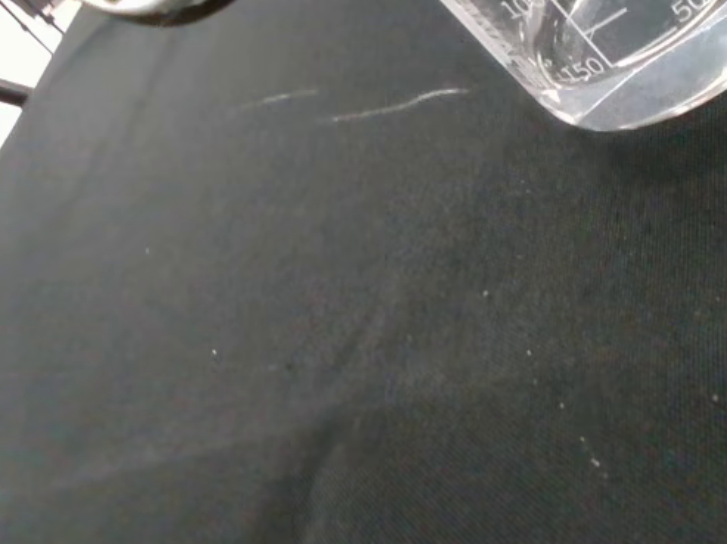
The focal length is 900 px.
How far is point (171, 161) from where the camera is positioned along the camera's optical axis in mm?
369

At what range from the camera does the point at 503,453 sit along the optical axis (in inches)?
6.07

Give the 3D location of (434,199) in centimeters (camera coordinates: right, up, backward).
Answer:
(1.7, 1.7, -21.2)

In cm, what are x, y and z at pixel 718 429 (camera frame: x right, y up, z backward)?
(5.0, -2.2, -12.7)

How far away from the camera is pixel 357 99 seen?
0.27 meters

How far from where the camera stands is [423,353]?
0.606 feet

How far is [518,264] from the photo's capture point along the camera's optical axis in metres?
0.18

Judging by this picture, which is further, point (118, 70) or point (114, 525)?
point (118, 70)

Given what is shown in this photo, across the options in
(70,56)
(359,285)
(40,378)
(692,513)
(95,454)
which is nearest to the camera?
(692,513)

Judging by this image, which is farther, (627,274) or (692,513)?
(627,274)

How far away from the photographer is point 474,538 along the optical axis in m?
0.15

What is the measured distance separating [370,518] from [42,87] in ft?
1.94

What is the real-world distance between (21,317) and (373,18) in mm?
214

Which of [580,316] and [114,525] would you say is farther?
[114,525]

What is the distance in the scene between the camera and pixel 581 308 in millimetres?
159

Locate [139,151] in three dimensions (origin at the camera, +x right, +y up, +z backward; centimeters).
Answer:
(-10.1, 5.5, -41.0)

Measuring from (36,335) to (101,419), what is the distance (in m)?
0.11

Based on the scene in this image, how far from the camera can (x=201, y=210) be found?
31.7 centimetres

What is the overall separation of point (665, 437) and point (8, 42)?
13.490 ft

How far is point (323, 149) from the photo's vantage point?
0.27m

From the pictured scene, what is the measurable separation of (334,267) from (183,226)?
10.9cm

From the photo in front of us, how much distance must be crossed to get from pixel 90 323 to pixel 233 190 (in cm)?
8.0

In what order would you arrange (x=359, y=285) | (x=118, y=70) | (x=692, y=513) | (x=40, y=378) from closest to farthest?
(x=692, y=513)
(x=359, y=285)
(x=40, y=378)
(x=118, y=70)
